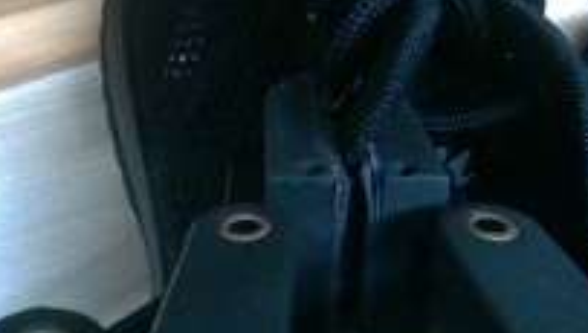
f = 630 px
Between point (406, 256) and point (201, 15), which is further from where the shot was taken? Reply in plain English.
point (201, 15)

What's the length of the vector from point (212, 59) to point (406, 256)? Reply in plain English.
That's roughly 67mm.

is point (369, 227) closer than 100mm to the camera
Yep

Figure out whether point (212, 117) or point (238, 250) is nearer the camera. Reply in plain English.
Point (238, 250), by the look of it.

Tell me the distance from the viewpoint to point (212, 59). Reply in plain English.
Approximately 133mm.

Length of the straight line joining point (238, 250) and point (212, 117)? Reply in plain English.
Best guess: 66mm.

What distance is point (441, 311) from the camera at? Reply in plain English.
Its depth is about 76mm.

